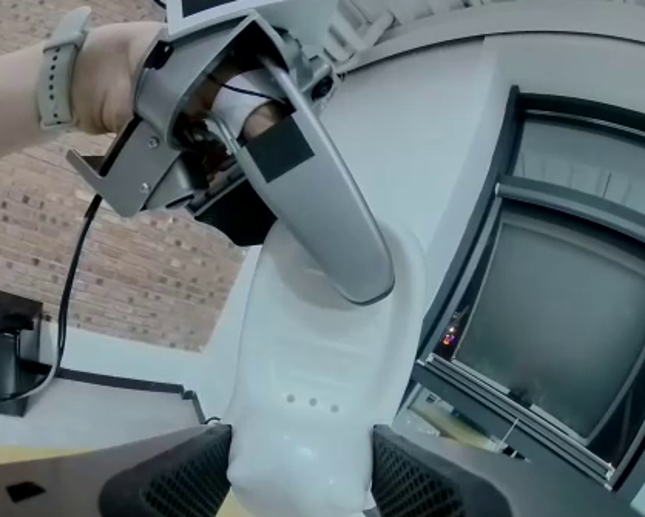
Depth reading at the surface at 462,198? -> 81 centimetres
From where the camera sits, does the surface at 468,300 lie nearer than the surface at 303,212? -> Nope
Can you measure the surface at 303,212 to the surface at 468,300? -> 111 centimetres
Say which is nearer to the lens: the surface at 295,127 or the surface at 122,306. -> The surface at 295,127
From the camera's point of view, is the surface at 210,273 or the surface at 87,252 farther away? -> The surface at 210,273
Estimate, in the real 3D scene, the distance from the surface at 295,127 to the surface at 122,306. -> 153 centimetres
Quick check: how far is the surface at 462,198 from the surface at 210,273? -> 139 centimetres
